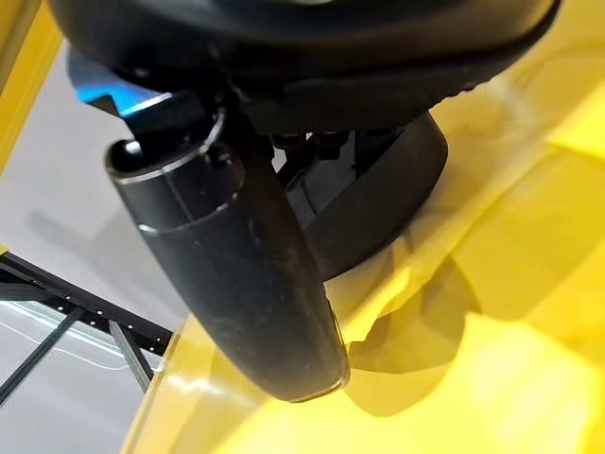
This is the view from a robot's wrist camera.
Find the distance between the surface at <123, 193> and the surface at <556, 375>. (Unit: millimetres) approximately 121 mm
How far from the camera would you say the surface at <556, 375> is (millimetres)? approximately 78 mm
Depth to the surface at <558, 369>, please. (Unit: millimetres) approximately 78 mm
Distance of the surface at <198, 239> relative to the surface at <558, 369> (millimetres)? approximately 103 mm
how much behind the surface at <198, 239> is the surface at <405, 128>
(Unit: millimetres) approximately 86 mm
